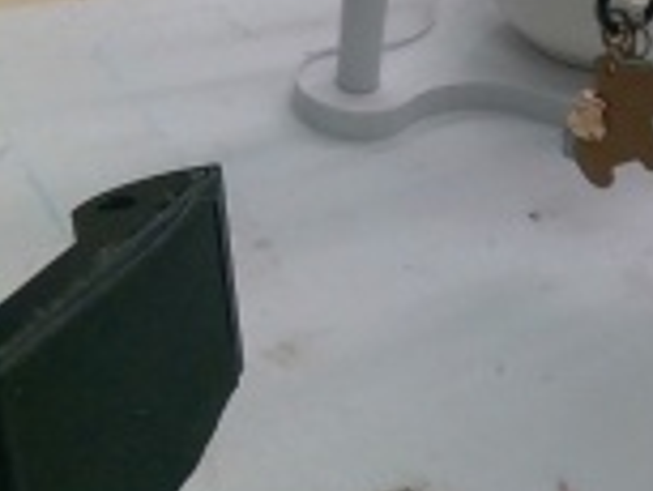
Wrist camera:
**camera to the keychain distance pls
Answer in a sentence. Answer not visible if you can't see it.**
Looking through the camera, the keychain is about 31.0 cm away.

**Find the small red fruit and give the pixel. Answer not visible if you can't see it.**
not visible

